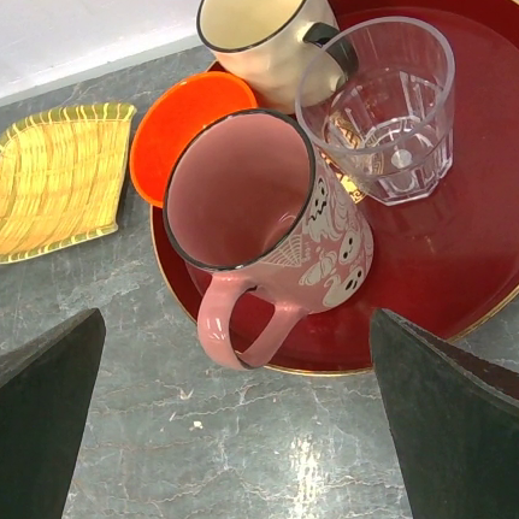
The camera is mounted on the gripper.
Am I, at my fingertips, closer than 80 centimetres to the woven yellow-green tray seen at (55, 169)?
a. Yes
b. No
a
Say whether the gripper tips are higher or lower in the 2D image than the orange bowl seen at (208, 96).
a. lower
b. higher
a
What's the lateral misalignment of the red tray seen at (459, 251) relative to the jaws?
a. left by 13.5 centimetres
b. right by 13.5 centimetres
b
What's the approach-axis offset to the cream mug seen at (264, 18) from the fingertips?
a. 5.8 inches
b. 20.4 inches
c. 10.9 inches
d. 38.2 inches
c
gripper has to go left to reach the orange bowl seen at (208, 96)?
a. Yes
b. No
a
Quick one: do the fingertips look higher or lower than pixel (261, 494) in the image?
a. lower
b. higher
b
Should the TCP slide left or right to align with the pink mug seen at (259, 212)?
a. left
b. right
b
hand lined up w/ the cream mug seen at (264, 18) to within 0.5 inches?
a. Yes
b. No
b
